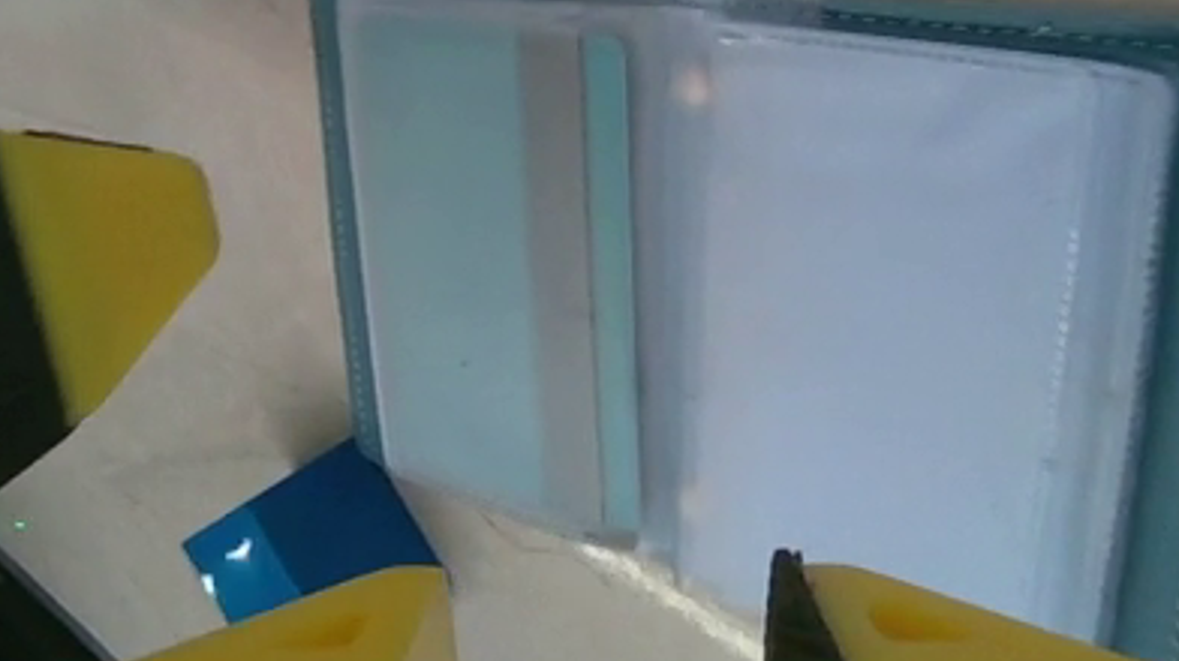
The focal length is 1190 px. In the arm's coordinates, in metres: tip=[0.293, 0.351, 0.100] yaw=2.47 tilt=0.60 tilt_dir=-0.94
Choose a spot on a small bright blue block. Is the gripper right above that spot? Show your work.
Small bright blue block: at (332, 524)
Spot straight below the gripper: (945, 291)
Error right in the image ≈ -0.120 m
Error up in the image ≈ -0.076 m
Image right, in the arm's axes = (cos(yaw), sin(yaw)) = (cos(2.47), sin(2.47)) = (-0.783, 0.622)
Image up, in the arm's axes = (-sin(yaw), cos(yaw)) = (-0.622, -0.783)
Move = error right * image right + error up * image up = -0.120 * (-0.783, 0.622) + (-0.076) * (-0.622, -0.783) = (0.141, -0.015) m
New position = tip + move = (0.293, 0.351) + (0.141, -0.015) = (0.434, 0.336) m
Length of the move = sqrt(0.141^2 + (-0.015)^2) = 0.142 m
Lined up (within 0.02 m)? 0.142 >= 0.02, so no
